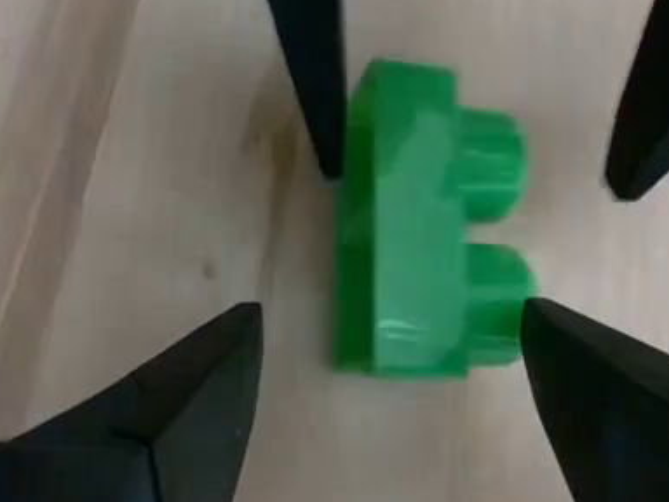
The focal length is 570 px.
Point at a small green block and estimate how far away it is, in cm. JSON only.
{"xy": [434, 290], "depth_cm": 10.5}
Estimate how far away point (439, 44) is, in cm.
15.6
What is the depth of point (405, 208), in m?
0.11
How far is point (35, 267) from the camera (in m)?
0.13
